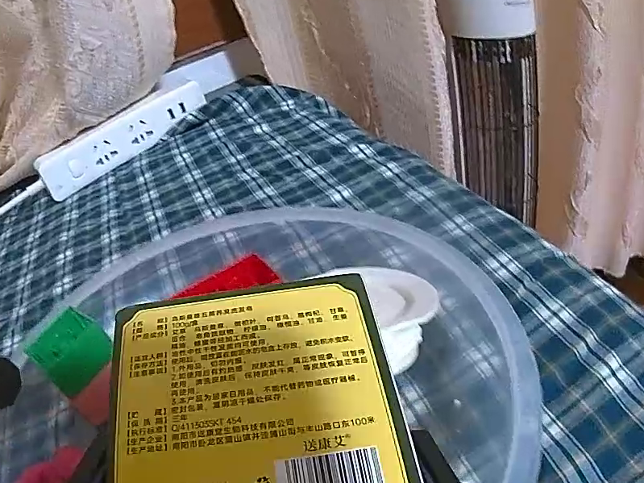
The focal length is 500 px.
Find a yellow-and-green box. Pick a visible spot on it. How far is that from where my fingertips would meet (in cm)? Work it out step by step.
Where the fingertips would meet: at (271, 445), depth ~ 12.9 cm
Yellow-and-green box: at (256, 403), depth ~ 10.5 cm
Ahead = object depth - fingertip depth = 10.5 - 12.9 = -2.4 cm
Right of the fingertips ~ -0.3 cm
Down from the fingertips ~ -1.6 cm
Total distance = sqrt(ahead**2 + right**2 + down**2) = sqrt((-2.4)**2 + (-0.3)**2 + (-1.6)**2) = 2.9 cm
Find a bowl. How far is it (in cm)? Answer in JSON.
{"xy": [506, 339], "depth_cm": 15.2}
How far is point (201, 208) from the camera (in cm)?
34.1
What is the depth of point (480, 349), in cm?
18.8
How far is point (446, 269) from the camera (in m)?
0.188
